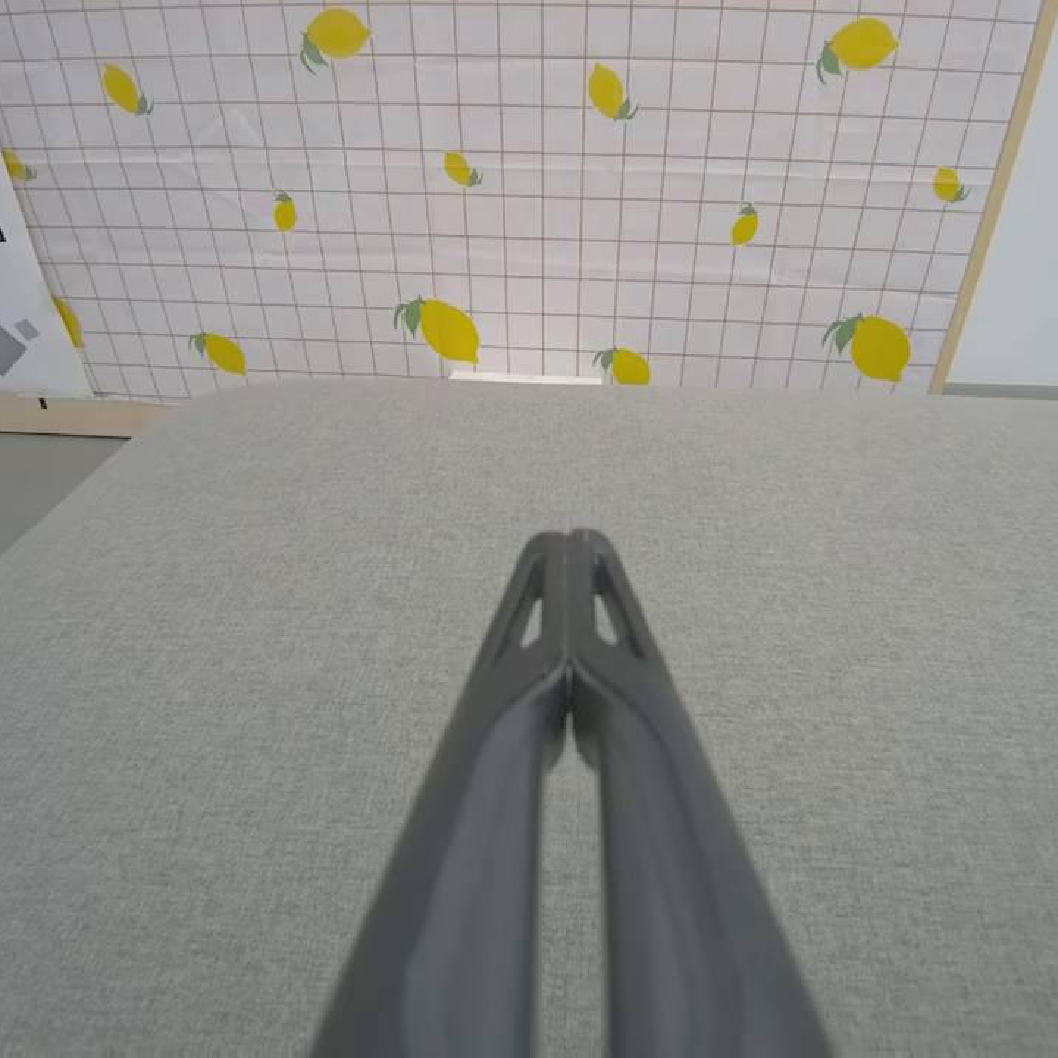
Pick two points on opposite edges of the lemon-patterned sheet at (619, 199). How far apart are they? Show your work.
True span: about 124.4 cm
Edges: (22, 199), (985, 199)
Span in pixels = 985 - 22 = 963 px
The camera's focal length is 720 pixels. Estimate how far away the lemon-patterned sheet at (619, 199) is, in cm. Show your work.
Depth = focal length * true span / span in pixels = 720 * 124.4 / 963 = 93.0 cm
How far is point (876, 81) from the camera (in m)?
0.80
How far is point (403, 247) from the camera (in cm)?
94.3
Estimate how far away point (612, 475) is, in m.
0.38
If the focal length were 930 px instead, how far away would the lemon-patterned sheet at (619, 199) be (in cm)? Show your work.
Depth = focal length * true span / span in pixels = 930 * 124.4 / 963 = 120.1 cm
